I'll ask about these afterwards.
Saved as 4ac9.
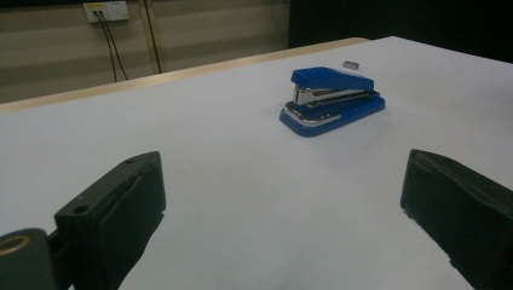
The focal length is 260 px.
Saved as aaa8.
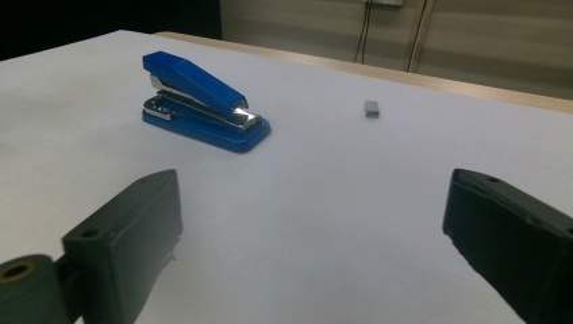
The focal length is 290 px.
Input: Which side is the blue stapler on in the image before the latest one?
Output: right
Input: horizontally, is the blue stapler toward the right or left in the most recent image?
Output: left
